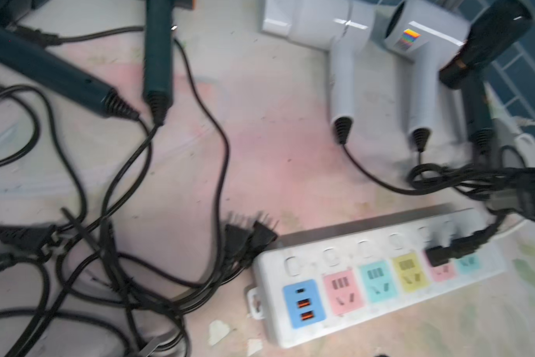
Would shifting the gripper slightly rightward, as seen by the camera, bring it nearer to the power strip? yes
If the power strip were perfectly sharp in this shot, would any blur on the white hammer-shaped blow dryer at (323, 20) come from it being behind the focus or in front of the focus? behind the focus
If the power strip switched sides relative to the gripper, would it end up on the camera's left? yes
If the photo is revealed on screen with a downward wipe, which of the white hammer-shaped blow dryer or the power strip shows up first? the white hammer-shaped blow dryer
